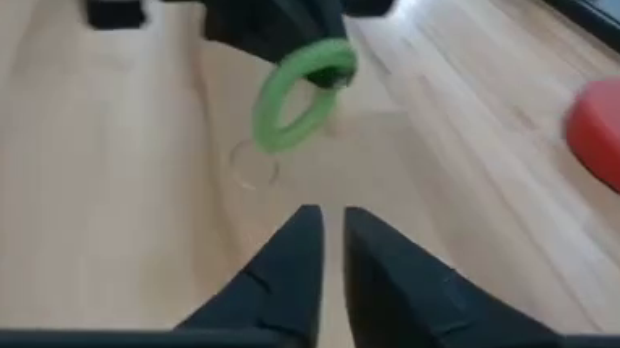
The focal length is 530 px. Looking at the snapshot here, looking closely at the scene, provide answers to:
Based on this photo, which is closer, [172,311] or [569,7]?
[172,311]

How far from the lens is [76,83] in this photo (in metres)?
0.363

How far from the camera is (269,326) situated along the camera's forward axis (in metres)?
0.061

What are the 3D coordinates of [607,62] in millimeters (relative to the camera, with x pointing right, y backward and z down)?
(269, -475, -102)

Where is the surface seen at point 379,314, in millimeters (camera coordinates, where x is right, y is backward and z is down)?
(11, -83, 22)

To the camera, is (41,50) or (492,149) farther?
(41,50)

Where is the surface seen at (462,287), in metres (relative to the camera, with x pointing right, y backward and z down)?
(0.020, -0.072, 0.015)

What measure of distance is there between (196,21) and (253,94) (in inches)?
5.00

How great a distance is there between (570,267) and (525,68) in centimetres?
22.5

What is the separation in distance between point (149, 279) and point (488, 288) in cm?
16.3

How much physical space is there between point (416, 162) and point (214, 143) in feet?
0.422

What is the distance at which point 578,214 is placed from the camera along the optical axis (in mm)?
313

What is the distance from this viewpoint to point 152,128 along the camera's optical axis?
0.333m

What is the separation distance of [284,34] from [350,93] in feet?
0.545

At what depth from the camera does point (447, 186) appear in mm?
320

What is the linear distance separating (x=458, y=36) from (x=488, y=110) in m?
0.125

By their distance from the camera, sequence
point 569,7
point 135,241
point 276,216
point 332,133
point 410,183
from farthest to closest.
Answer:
point 569,7, point 332,133, point 410,183, point 276,216, point 135,241

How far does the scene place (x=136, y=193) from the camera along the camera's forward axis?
0.946ft

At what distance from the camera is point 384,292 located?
81 millimetres

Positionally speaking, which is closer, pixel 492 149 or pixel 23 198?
pixel 23 198

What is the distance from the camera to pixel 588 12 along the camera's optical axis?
1.732 ft

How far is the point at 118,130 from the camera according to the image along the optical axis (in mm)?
327

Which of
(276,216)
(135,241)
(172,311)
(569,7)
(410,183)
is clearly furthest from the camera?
(569,7)
